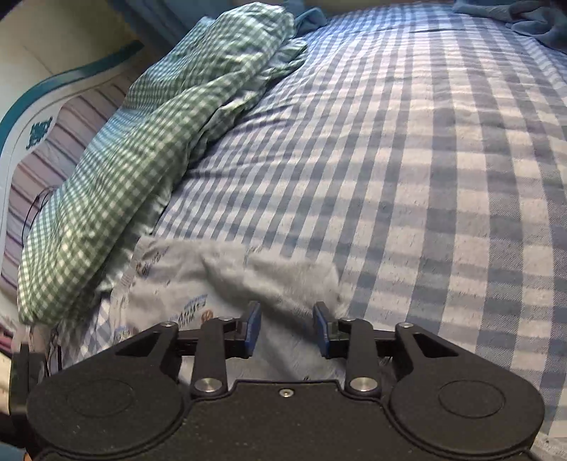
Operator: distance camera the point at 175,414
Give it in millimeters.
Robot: around 44 mm
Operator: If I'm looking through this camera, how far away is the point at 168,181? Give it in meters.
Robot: around 0.446 m
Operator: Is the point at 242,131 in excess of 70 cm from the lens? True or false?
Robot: false
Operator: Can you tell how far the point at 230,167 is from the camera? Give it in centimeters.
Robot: around 41.3 cm
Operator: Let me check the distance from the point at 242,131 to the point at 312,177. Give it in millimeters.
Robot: around 226 mm
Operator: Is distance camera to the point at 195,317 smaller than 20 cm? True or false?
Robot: false
